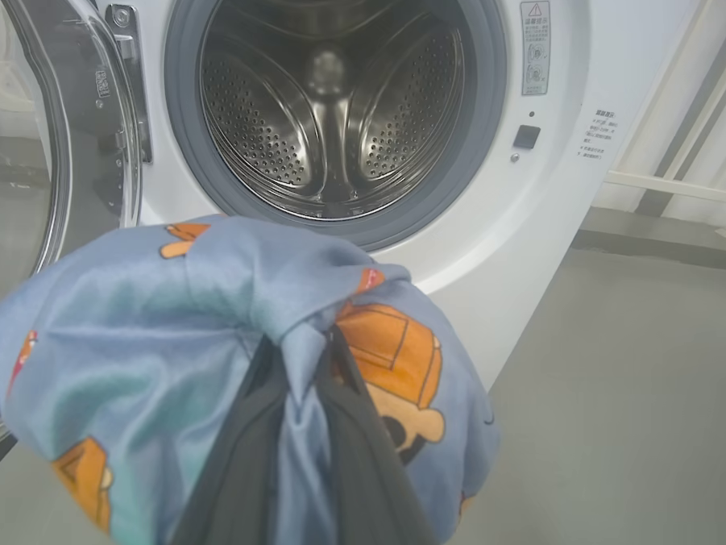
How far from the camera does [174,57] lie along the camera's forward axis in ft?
1.06

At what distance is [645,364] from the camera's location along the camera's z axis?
0.88 meters

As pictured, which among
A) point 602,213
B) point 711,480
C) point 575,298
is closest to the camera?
point 711,480

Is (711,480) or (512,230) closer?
(512,230)

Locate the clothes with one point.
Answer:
[144, 345]

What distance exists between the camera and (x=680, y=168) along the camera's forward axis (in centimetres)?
137.5

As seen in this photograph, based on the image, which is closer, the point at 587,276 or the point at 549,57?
the point at 549,57

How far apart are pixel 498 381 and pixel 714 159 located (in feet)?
3.99

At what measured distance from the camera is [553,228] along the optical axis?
1.492 ft

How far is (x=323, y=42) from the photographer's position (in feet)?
1.21

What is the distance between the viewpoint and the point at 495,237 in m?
0.46

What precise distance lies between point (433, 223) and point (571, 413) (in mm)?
483

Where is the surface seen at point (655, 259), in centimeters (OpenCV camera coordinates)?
(93.8, -4.3, 137.9)

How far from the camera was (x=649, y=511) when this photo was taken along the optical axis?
0.59m

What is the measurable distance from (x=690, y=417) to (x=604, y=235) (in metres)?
0.69

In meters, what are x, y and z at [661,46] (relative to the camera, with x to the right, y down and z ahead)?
(0.260, -0.198, 0.363)

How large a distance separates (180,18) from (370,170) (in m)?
0.23

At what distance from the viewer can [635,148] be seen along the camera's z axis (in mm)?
1310
